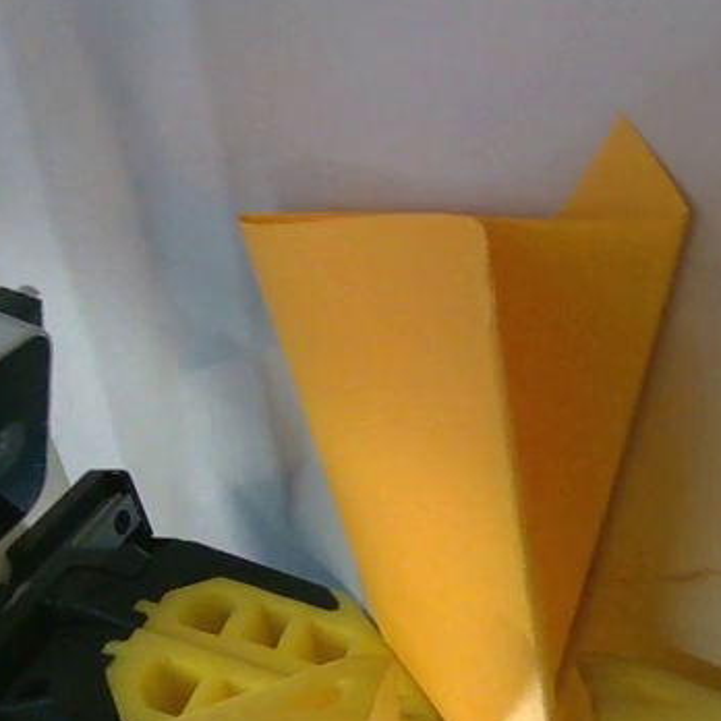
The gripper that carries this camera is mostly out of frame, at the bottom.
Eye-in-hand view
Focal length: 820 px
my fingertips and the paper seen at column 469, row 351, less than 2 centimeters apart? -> No.
